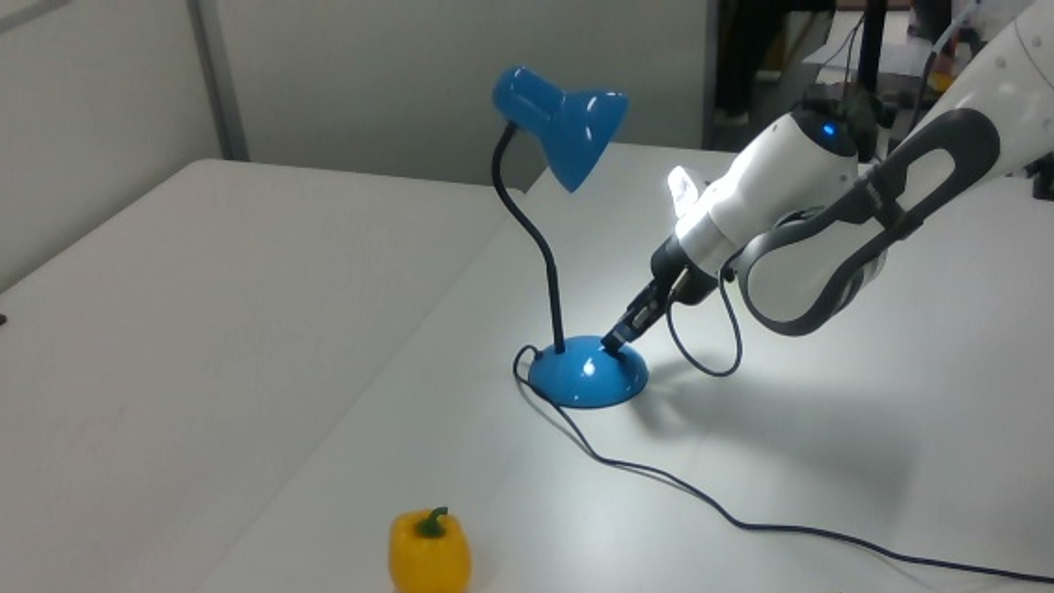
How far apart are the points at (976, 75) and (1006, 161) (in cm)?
7.4
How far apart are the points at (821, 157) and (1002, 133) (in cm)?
17.3
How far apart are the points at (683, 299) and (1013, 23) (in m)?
0.41
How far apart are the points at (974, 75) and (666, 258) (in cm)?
35.6
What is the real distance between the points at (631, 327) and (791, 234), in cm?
24.5
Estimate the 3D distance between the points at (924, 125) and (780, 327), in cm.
21.1
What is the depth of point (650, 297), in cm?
120.2
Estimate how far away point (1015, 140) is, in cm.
92.1
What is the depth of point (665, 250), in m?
1.18
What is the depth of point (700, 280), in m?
1.17
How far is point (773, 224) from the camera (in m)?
1.10
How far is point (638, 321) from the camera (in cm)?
120.5
